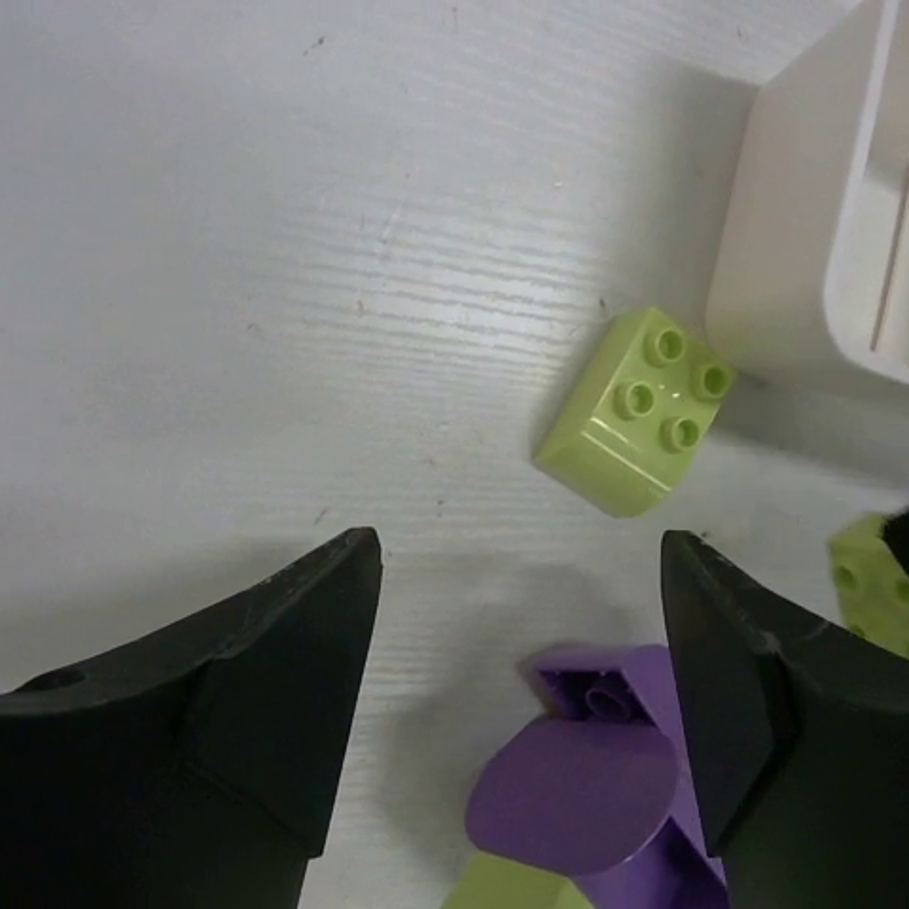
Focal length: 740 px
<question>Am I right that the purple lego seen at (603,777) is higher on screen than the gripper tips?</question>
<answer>no</answer>
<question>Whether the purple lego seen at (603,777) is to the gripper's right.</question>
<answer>yes</answer>
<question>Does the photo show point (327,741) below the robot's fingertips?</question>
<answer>yes</answer>
